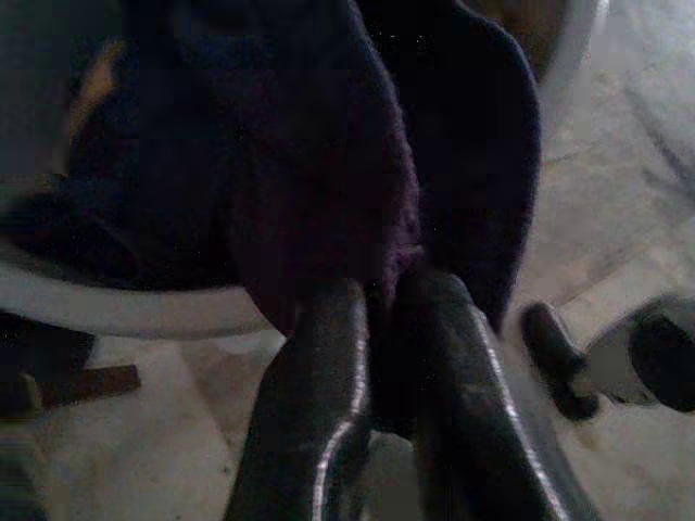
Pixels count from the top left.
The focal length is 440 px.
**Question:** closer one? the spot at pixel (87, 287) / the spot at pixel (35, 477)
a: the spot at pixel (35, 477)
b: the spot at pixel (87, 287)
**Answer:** b

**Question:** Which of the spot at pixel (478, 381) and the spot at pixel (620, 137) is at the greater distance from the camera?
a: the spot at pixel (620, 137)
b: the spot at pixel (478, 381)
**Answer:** a

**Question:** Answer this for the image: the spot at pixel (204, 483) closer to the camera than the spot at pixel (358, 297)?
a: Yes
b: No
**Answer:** b

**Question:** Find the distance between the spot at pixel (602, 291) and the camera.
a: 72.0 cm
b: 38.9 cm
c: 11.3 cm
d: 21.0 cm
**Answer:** a

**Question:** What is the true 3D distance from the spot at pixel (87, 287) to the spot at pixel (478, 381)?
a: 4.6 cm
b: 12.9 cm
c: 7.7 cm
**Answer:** b

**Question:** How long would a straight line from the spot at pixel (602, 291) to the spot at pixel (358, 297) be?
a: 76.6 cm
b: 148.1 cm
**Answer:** a

